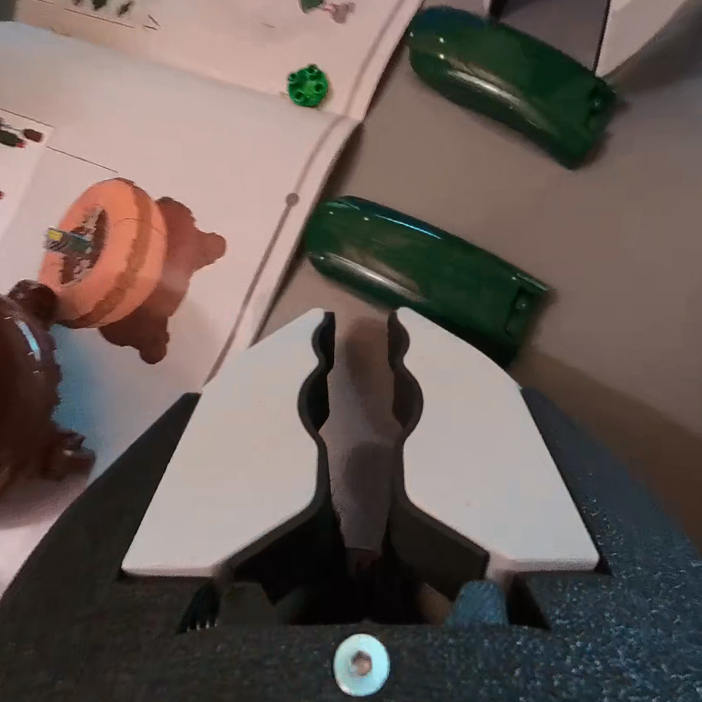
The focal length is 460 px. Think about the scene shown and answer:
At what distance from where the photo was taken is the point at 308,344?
0.109m

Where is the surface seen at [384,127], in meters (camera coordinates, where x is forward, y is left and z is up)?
(0.174, -0.013, 0.085)

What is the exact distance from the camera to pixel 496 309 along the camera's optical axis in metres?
0.141

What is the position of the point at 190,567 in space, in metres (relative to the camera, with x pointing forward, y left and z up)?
(0.064, 0.022, -0.030)

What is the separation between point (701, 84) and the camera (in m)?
0.159

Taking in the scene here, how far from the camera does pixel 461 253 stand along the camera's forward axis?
0.471 ft

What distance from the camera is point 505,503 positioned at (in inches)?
2.80

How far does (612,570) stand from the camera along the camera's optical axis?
0.062 m

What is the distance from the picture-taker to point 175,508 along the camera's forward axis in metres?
0.073

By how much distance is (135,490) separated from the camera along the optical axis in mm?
76

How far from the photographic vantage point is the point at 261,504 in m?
0.072

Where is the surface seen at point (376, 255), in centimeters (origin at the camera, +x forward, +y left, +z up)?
(14.9, -0.9, 3.1)
